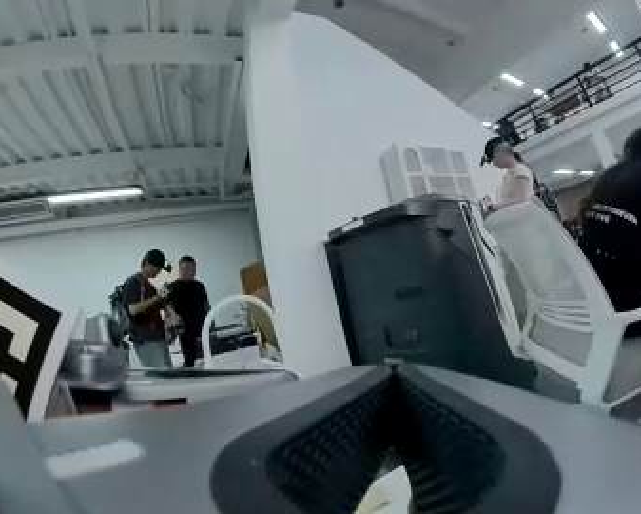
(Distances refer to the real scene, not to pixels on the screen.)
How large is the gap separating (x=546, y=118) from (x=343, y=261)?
5.785 meters

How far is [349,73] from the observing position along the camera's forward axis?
2556mm

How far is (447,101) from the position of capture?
9.981ft

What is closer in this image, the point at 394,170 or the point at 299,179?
the point at 299,179

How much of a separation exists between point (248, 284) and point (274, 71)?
1.472 metres

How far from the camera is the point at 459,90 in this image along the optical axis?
5.417 metres

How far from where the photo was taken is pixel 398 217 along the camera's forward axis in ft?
3.153

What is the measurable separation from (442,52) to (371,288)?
699.6 cm

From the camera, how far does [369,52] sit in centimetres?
272.8

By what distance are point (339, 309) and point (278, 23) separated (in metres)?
1.593

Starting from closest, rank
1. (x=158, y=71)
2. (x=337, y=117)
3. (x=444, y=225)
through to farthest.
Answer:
(x=444, y=225) → (x=158, y=71) → (x=337, y=117)

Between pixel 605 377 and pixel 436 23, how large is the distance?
6.726 metres

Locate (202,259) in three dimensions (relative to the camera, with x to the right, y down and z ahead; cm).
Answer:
(-164.6, 5.6, 406.5)

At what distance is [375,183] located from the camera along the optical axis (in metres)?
2.475

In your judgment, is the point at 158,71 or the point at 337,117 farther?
the point at 337,117

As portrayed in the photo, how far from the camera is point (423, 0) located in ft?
13.271

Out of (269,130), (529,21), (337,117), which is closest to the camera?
(269,130)

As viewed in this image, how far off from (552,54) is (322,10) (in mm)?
4957

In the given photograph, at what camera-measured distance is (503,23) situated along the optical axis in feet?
12.781

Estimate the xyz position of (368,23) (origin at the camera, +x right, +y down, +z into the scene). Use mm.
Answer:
(711, -4621, 4619)

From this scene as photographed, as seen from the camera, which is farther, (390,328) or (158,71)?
(158,71)

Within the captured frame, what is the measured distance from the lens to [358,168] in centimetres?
242.4

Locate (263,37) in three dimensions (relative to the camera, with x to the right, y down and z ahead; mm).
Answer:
(-370, -1165, 1335)
